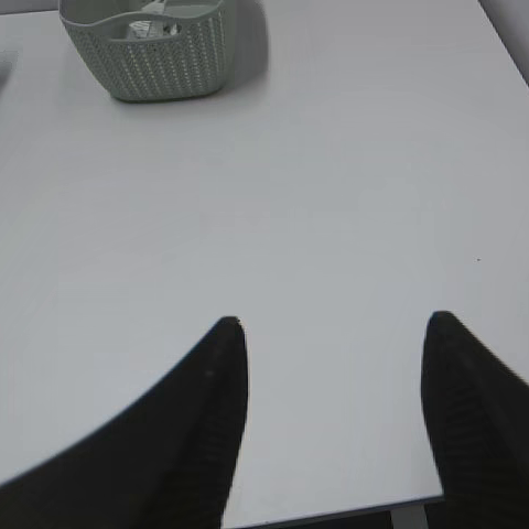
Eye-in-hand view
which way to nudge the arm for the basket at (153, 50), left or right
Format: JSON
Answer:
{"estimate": "left"}
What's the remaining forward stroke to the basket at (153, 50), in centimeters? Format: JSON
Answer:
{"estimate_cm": 40.6}
